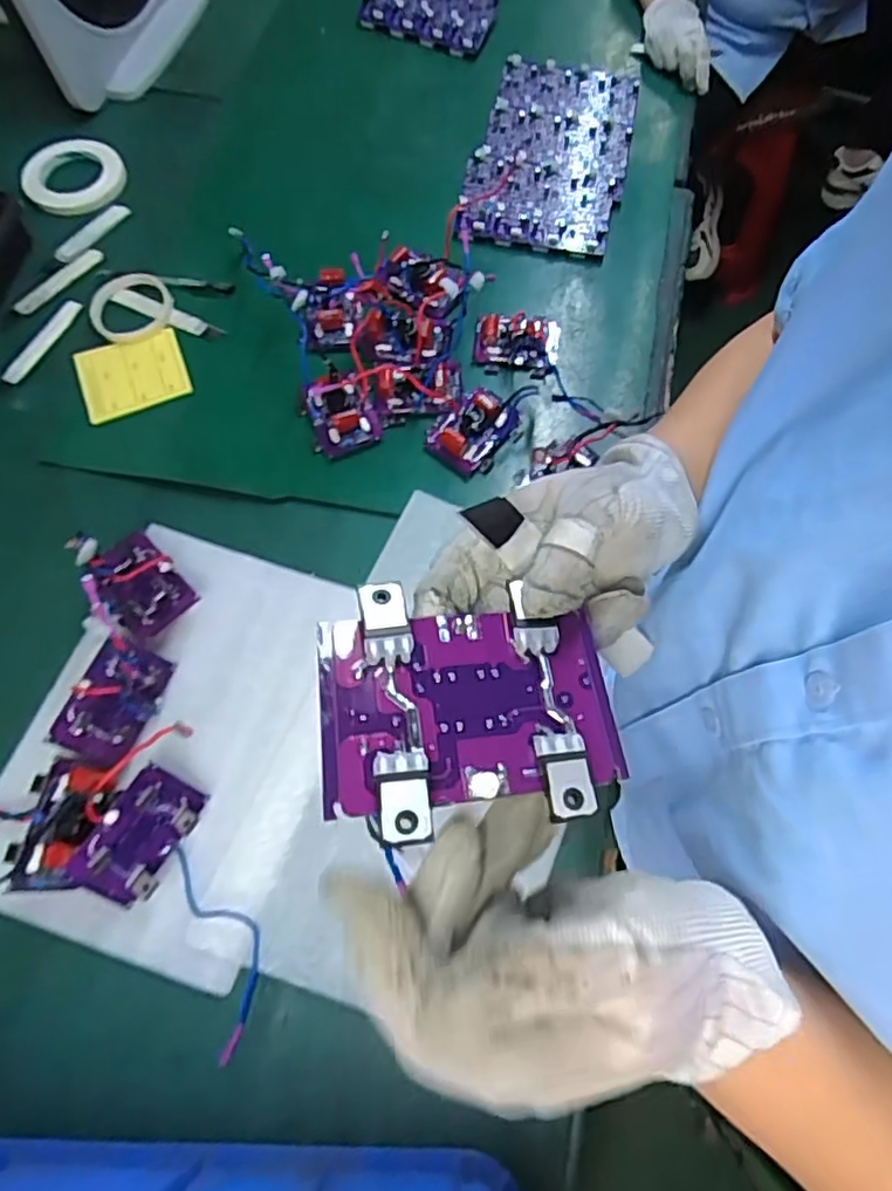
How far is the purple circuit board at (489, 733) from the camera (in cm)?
24.0
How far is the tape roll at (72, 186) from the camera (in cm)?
91.8
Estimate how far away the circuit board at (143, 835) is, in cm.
58.6
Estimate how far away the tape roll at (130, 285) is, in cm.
83.2
